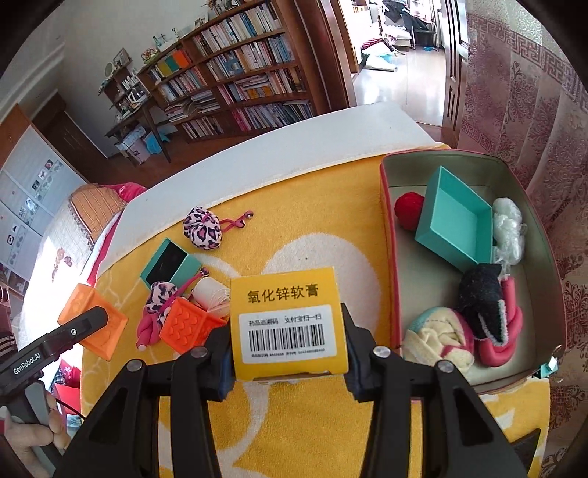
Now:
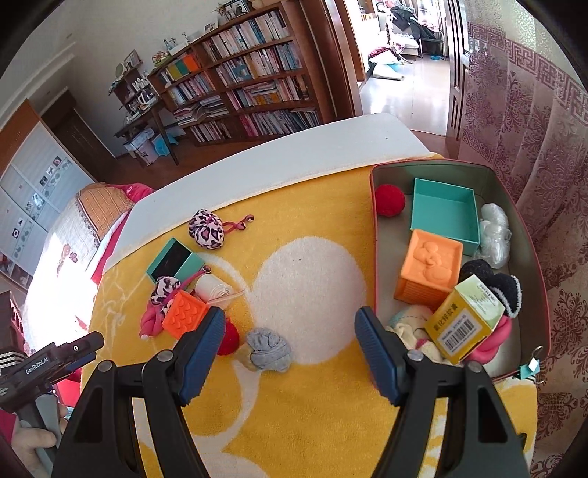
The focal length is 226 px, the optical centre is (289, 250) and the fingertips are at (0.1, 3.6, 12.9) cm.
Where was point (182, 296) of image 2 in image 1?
[180, 303]
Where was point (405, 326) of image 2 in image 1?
[430, 331]
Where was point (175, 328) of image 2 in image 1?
[174, 340]
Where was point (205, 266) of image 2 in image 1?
[203, 268]
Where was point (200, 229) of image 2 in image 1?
[195, 228]
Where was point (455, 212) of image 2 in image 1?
[467, 207]
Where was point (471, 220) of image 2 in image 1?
[484, 214]
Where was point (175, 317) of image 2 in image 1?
[174, 327]
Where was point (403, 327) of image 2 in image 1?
[429, 332]
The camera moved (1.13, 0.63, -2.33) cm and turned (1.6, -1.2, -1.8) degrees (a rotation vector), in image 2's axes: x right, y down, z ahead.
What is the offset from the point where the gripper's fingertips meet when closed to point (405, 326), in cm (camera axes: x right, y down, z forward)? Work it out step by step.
Same point in image 1: (430, 331)
Lens distortion: too large to triangulate
Estimated depth ~ 15.9 cm
Right of the camera ~ 9.5 cm
Down from the camera ~ 6.2 cm
Offset = (right, down, depth) - fingertips = (9.5, 6.2, 15.9) - (0.1, 3.6, 12.9) = (9.4, 2.6, 3.0) cm
If I closed now, would that point be between the fingertips? no
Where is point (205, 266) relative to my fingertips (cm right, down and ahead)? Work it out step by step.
Same point in image 1: (203, 268)
Lens distortion: small
With the camera's turn undone = (203, 268) rotated by (-1.6, 1.2, 1.8) degrees = (208, 272)
Parallax in y = 272 - 266 = 6 px, too small to triangulate
Estimated depth ~ 31.3 cm
Right of the camera ~ -12.1 cm
Down from the camera ~ 2.3 cm
Offset = (right, down, depth) - fingertips = (-12.1, 2.3, 31.3) - (0.1, 3.6, 12.9) = (-12.2, -1.3, 18.4) cm
If I closed now, would that point be between the fingertips? no
